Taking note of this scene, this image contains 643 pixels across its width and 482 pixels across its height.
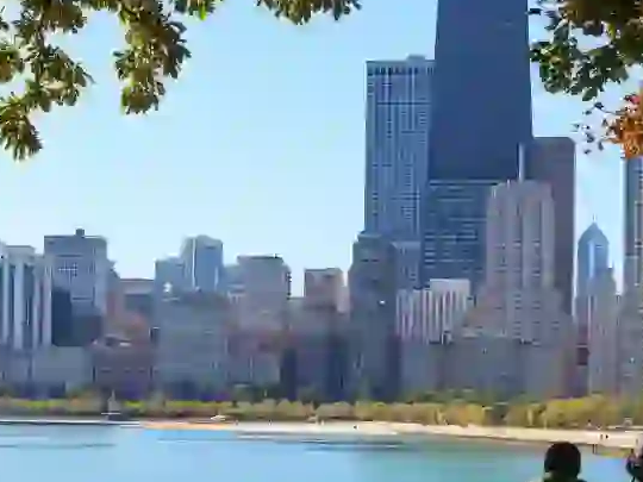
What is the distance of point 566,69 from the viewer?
30.3 feet

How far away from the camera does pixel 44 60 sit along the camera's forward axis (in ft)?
41.4

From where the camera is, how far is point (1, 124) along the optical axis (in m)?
12.6

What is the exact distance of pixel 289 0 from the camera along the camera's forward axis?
1192 cm

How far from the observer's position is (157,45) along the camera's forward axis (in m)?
12.5
